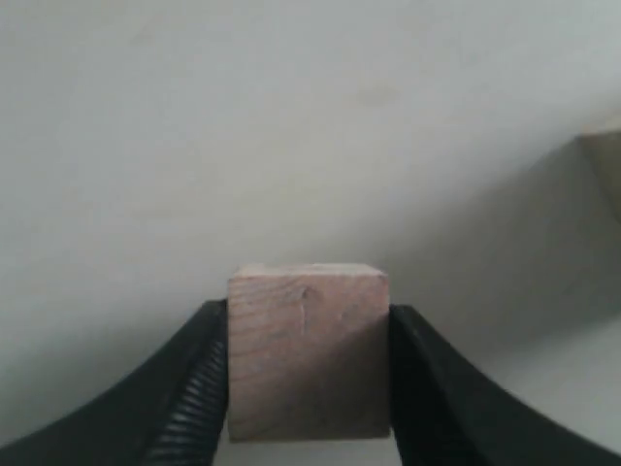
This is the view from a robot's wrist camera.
Could you work out the distance between the surface at (592, 372) and the surface at (463, 278)?
[A] 6.7 centimetres
[B] 2.6 centimetres
[C] 4.2 centimetres
[D] 1.6 centimetres
=> [A] 6.7 centimetres
Could you work out the distance between the surface at (96, 276) and the surface at (365, 385)?
[A] 23.0 centimetres
[B] 39.6 centimetres
[C] 13.3 centimetres
=> [C] 13.3 centimetres
Could you work out the distance between the surface at (309, 157) and the surface at (602, 149)?
[A] 11.0 centimetres
[B] 17.1 centimetres
=> [A] 11.0 centimetres
At what distance from the camera does the surface at (592, 372) appear?
[A] 19.7 centimetres
[B] 11.2 centimetres
[C] 34.5 centimetres
=> [A] 19.7 centimetres
what is distance of the surface at (365, 385) to the camera
[A] 8.0 centimetres
[B] 16.3 centimetres
[C] 3.9 centimetres
[D] 1.9 centimetres
=> [A] 8.0 centimetres
What depth does the camera see the surface at (309, 157) at?
[A] 18.2 centimetres
[B] 11.0 centimetres
=> [A] 18.2 centimetres
